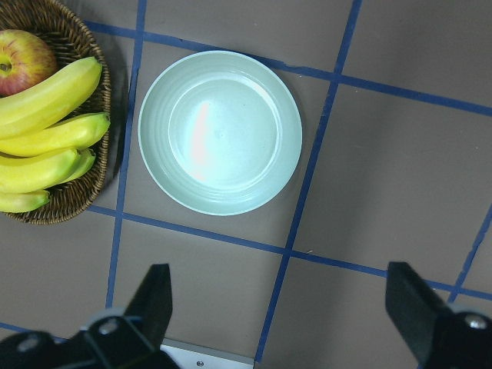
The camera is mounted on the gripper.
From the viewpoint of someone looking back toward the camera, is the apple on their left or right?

right

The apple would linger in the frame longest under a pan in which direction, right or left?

left

